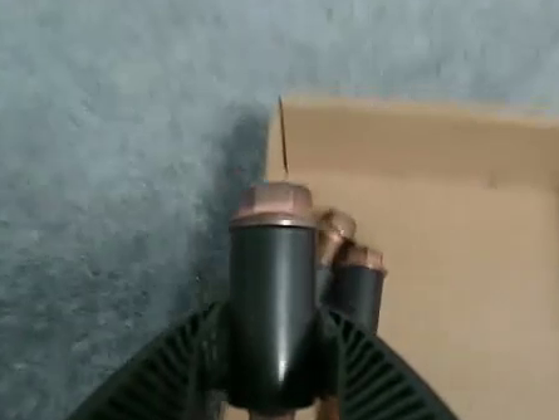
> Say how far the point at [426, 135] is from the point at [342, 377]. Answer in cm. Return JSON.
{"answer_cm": 14.4}
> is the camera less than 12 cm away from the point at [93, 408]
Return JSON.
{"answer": true}
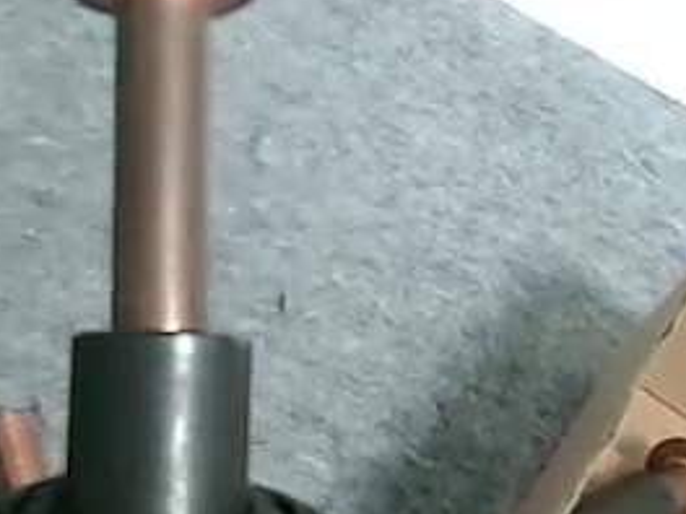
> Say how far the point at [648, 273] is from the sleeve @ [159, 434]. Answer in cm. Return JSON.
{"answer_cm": 28.1}
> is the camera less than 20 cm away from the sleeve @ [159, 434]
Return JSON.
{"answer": true}
